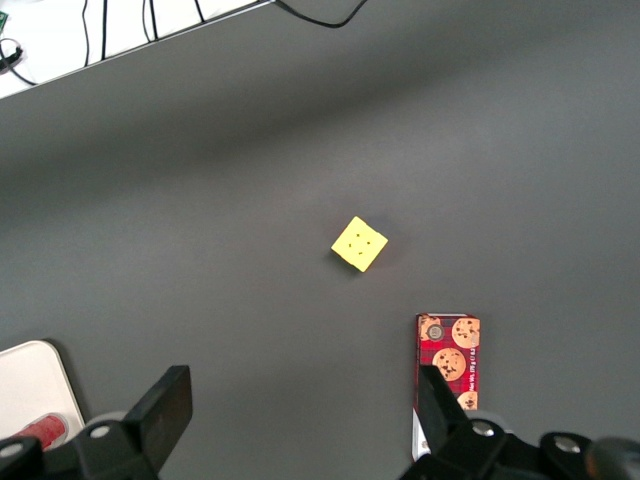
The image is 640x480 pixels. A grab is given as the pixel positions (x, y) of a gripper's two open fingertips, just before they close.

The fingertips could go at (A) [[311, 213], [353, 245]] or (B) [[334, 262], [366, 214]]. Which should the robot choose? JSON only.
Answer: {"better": "B", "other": "finger_hits_object"}

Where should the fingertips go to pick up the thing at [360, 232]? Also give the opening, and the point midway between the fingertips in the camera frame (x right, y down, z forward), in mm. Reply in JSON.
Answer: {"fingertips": [[336, 228], [378, 260]], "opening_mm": 77, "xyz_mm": [48, 6, 565]}

